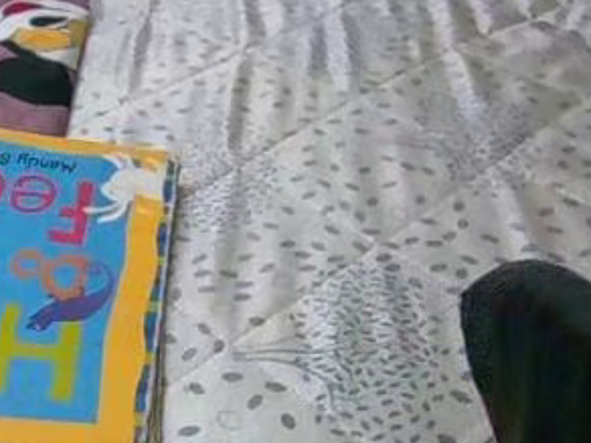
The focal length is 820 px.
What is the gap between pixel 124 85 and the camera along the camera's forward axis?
533 millimetres

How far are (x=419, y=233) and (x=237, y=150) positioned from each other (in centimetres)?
11.8

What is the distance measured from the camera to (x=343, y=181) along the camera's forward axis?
463 mm

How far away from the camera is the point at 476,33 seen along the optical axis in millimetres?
607

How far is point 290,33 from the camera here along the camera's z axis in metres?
0.599

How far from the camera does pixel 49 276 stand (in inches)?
14.58

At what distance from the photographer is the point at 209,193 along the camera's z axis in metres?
0.452

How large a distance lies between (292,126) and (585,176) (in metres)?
0.162

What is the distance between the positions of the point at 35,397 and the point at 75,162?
0.148 metres

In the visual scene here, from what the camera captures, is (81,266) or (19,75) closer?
(81,266)

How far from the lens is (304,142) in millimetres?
490

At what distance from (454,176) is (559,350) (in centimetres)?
39.2

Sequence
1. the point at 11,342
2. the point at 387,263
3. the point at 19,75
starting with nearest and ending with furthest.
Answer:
the point at 11,342, the point at 387,263, the point at 19,75

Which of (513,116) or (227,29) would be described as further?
(227,29)

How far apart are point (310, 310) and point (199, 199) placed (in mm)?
101

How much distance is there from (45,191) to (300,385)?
165mm

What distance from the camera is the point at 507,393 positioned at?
9.7 cm

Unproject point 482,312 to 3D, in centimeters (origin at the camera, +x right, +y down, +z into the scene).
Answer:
(2.1, 1.1, 10.0)

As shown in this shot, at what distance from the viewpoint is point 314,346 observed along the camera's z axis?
36.6cm

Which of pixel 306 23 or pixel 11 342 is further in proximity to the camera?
pixel 306 23

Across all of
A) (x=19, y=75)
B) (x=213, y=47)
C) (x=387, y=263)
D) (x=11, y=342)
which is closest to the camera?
(x=11, y=342)

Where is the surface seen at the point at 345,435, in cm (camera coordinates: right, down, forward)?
(1.9, 8.4, 33.0)

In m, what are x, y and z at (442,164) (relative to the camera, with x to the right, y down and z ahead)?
(0.080, -0.031, 0.479)
